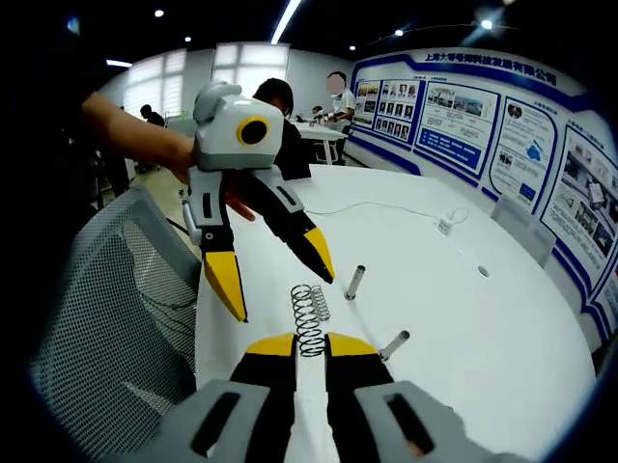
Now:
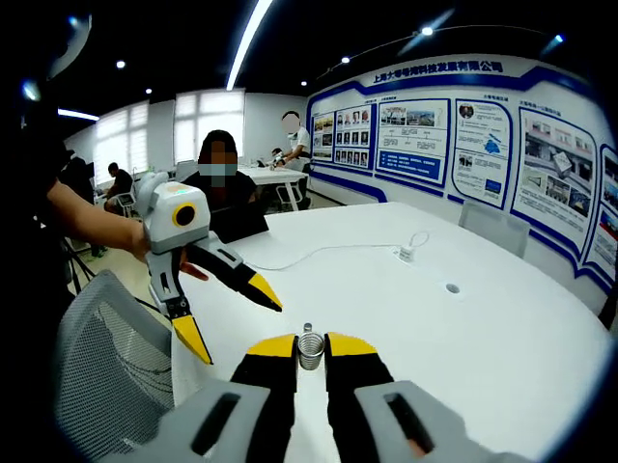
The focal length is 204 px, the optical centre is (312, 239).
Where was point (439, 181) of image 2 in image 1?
[476, 172]
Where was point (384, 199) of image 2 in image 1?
[420, 175]
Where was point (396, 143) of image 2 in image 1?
[439, 123]
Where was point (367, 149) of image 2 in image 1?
[409, 124]
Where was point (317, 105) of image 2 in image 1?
[363, 71]
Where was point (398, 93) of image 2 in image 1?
[449, 75]
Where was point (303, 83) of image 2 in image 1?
[352, 47]
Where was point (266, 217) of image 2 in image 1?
[310, 166]
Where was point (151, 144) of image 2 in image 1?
[185, 89]
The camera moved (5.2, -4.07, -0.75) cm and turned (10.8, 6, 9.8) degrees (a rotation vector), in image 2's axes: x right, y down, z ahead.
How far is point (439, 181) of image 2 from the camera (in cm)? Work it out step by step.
Match in image 1: (476, 172)
Lens distortion: too large to triangulate
Depth ≈ 191.3 cm
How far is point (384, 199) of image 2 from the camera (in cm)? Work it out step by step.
Match in image 1: (420, 175)
Lens distortion: too large to triangulate
Depth ≈ 280.2 cm
